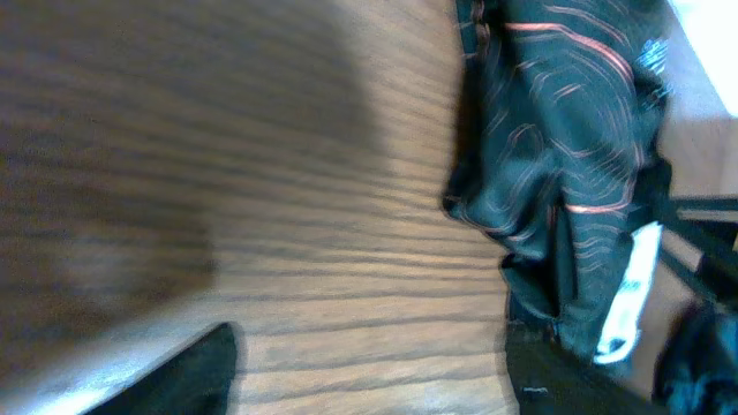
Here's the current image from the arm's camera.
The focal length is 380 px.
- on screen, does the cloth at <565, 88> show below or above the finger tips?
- above
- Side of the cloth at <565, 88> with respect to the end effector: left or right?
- right
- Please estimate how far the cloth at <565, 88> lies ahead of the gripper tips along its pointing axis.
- 11.6 centimeters
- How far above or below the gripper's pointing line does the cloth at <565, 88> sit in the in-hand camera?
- 4.5 centimeters up
